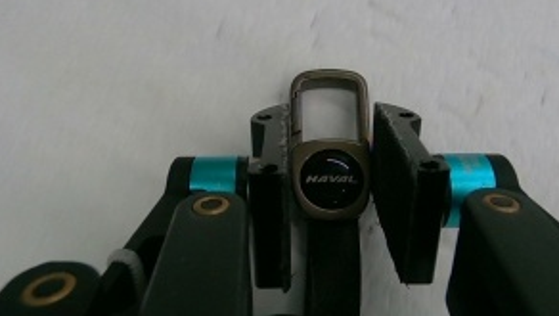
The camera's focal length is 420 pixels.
### Does the photo show a bronze key fob? Return a boolean.
True

